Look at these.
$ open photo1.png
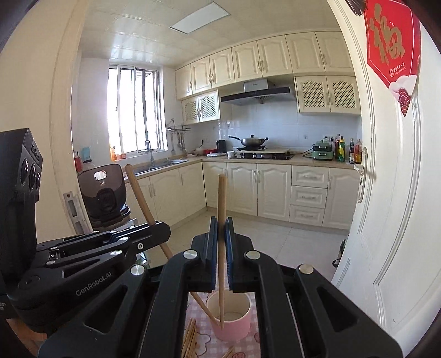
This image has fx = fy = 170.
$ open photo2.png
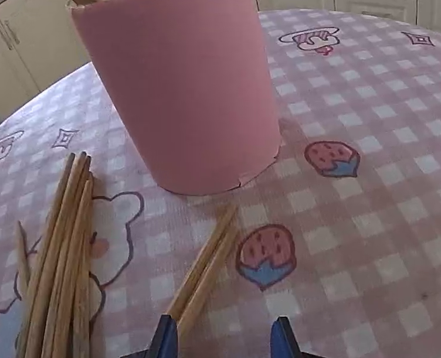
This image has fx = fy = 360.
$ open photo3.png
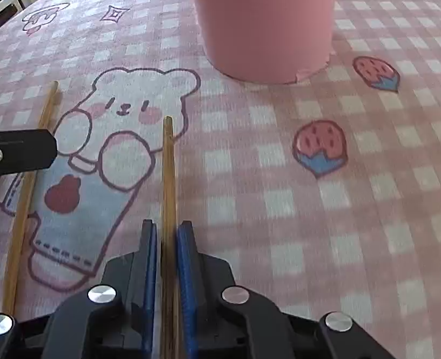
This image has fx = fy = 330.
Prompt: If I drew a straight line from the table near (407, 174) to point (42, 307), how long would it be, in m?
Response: 0.17

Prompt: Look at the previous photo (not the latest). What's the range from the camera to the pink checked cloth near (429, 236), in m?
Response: 0.14

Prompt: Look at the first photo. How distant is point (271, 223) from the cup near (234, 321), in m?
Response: 1.87

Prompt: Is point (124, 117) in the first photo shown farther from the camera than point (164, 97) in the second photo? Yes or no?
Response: Yes

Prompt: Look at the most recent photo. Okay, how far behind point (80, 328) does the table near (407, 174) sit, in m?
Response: 0.07

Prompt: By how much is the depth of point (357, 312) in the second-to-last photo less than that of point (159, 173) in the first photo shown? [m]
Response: 1.63

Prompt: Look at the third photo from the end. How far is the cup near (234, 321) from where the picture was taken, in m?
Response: 0.20

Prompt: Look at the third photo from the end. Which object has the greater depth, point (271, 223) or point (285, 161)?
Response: point (271, 223)

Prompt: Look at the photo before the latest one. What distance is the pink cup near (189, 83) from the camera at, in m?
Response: 0.14

